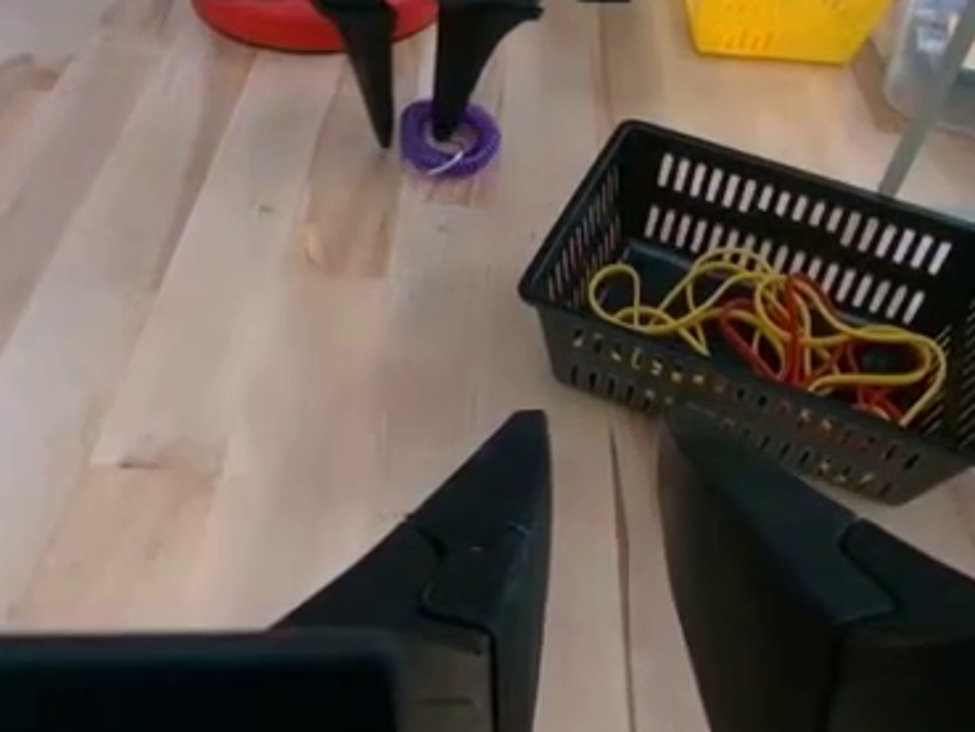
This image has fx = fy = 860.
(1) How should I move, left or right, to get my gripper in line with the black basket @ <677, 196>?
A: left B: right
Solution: B: right
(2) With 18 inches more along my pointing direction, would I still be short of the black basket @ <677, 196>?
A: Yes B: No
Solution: B: No
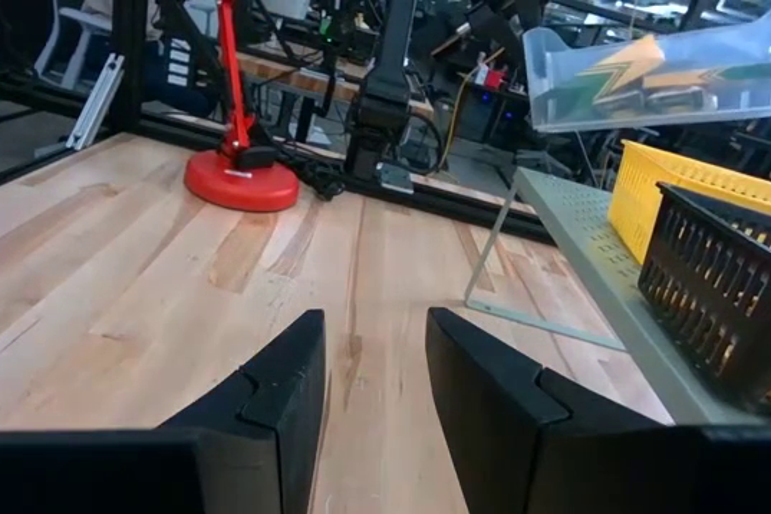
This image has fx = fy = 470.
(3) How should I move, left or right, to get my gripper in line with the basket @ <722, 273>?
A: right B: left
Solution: A: right
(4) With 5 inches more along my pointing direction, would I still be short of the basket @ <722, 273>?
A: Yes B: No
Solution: B: No
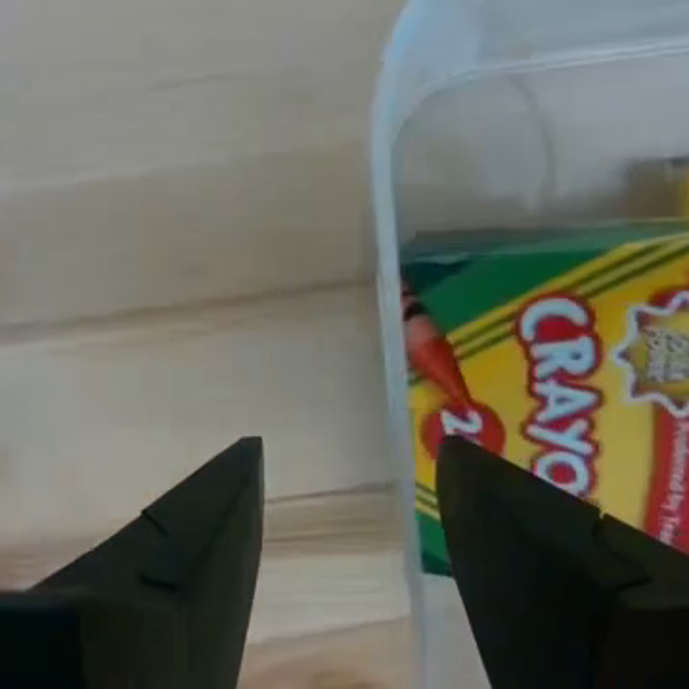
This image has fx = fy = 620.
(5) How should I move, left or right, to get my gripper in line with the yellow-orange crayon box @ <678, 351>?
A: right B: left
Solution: A: right
